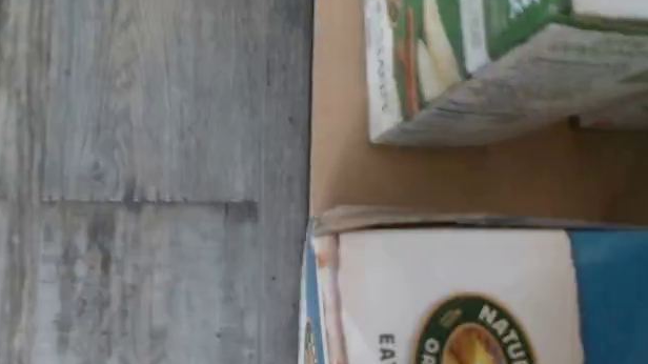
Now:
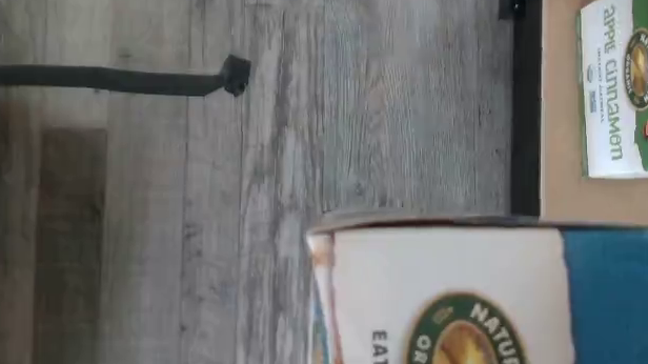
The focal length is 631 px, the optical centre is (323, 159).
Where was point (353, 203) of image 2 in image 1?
[88, 192]
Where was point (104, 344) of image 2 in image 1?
out of view
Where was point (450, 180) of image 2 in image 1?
[227, 158]
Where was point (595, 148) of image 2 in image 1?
[372, 100]
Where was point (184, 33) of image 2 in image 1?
out of view
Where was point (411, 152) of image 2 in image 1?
[174, 120]
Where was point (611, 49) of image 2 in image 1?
out of view
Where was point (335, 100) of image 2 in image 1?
[67, 49]
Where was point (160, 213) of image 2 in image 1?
out of view
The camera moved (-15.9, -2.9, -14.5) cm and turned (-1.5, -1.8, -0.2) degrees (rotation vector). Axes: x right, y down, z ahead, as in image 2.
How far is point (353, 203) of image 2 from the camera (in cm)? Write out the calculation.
In image 1: (88, 192)
Lens distortion: small
With the camera's turn undone = (88, 192) rotated by (1.5, 1.8, 0.2) degrees = (110, 174)
Shift in x = 110 − 353 = -243 px
Pixels from centre = 110 − 323 = -213 px
Depth = (focal length × move right − pixels from centre × move ahead) ÷ shift = (631 × (-15.9) − (-213) × (-14.5)) ÷ (-243) = (-10032.9 − 3088.5) ÷ (-243) = -13121.4 ÷ (-243) = 54.0 cm
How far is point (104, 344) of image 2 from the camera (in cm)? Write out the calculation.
In image 1: out of view, so can't triangulate
Depth by eye ≈ 52.6 cm
